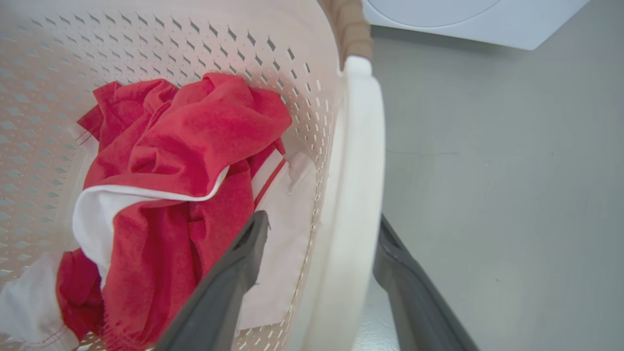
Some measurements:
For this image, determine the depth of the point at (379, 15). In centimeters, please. 24.0 cm.
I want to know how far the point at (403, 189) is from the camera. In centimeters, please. 23.9 cm.
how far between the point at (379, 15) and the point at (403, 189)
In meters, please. 0.180 m.
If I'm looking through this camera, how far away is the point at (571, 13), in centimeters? 19.4 cm.
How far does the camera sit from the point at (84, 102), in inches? 7.9 in.
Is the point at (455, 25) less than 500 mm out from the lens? Yep.
